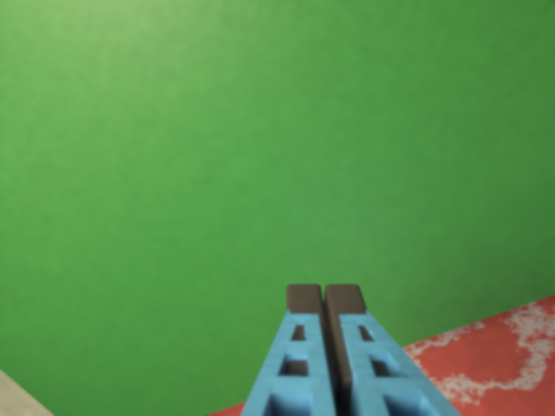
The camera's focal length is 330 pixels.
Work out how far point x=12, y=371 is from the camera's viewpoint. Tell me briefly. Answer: Roughly 38.9 centimetres.
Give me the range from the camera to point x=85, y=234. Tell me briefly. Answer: 31.3 centimetres from the camera.
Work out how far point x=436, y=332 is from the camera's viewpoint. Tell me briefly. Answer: Maybe 35.2 centimetres.
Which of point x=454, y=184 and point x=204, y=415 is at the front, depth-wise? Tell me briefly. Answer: Point x=454, y=184, by the look of it.
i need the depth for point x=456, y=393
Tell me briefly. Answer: I'd estimate 51.3 centimetres.
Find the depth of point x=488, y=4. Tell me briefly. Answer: About 23.2 centimetres from the camera.
